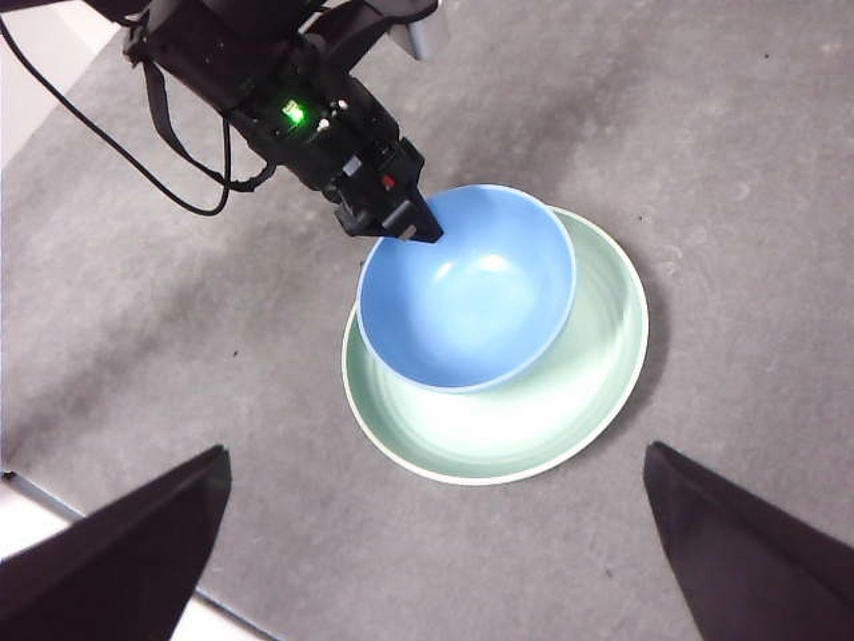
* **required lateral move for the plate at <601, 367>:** right
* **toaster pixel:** not found
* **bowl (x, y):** <467, 286>
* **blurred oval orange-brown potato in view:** no
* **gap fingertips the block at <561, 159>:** not found
